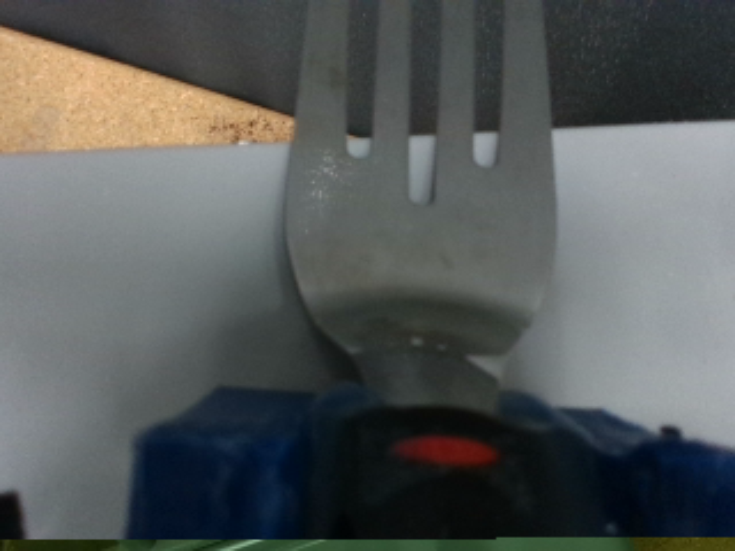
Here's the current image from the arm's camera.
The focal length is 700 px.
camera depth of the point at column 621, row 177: 11.6 centimeters
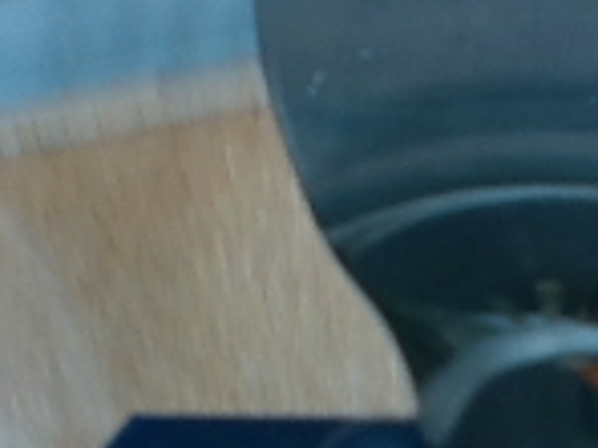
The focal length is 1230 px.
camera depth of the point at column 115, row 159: 32.2 centimeters
